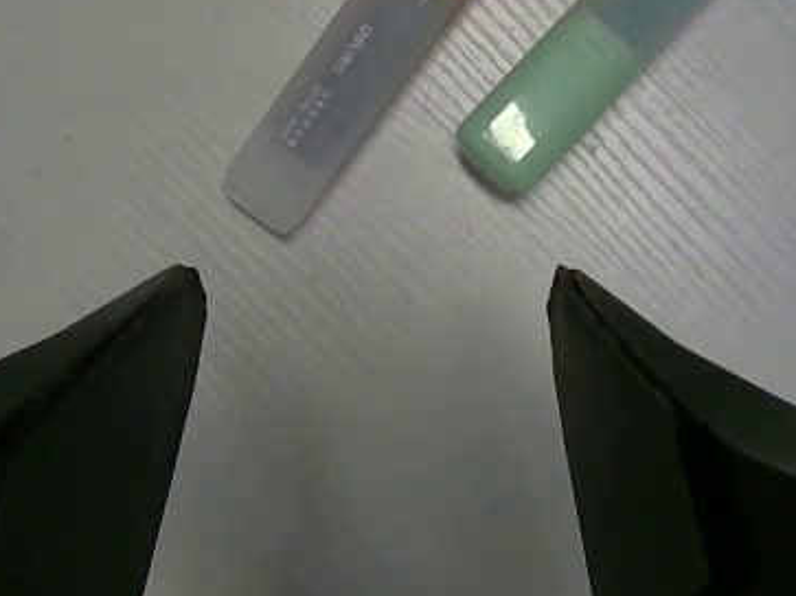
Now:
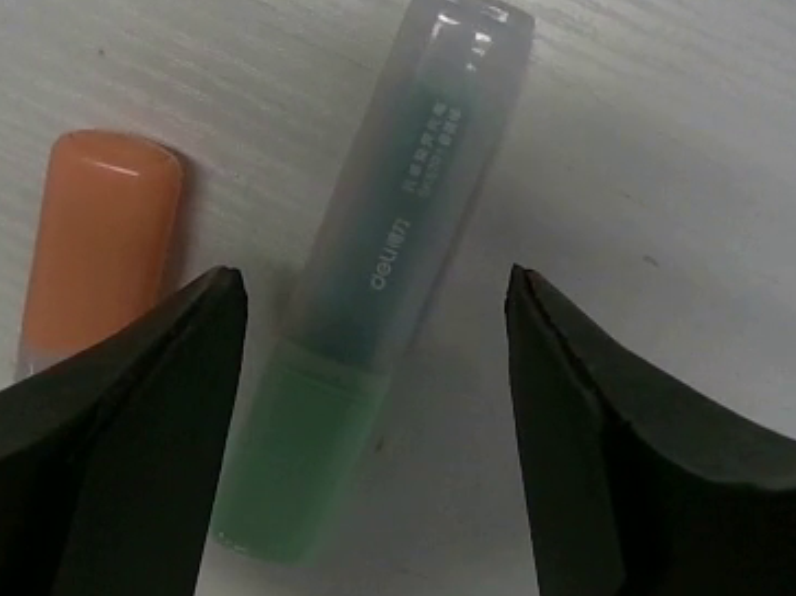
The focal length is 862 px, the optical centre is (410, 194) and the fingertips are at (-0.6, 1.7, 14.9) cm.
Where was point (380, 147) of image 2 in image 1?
out of view
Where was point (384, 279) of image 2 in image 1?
out of view
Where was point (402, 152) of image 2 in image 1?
out of view
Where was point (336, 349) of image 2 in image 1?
[618, 21]
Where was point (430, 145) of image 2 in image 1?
out of view
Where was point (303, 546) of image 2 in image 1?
[532, 183]
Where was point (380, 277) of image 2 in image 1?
out of view
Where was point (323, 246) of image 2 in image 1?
out of view
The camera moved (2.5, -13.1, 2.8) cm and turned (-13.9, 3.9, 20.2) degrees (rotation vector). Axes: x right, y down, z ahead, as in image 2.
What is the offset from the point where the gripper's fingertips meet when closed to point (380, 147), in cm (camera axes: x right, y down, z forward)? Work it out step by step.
Same point in image 1: out of view, so can't triangulate
Depth by eye ≈ 16.1 cm
Right of the camera = (x − centre x) × depth / focal length = (380 − 410) × 16.1 / 862 = -0.6 cm
Down from the camera = (y − centre y) × depth / focal length = (147 − 194) × 16.1 / 862 = -0.9 cm
Offset = (right, down, depth) − fingertips = (-0.6, -0.9, 16.1) − (-0.6, 1.7, 14.9) = (0.0, -2.6, 1.2) cm
Would closing now pinch that exact spot? no
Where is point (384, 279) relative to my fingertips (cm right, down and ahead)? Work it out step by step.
Same point in image 1: out of view, so can't triangulate
Depth by eye ≈ 16.1 cm
Right of the camera = (x − centre x) × depth / focal length = (384 − 410) × 16.1 / 862 = -0.5 cm
Down from the camera = (y − centre y) × depth / focal length = (279 − 194) × 16.1 / 862 = 1.6 cm
Offset = (right, down, depth) − fingertips = (-0.5, 1.6, 16.1) − (-0.6, 1.7, 14.9) = (0.1, -0.1, 1.2) cm
Would closing now pinch that exact spot? maybe
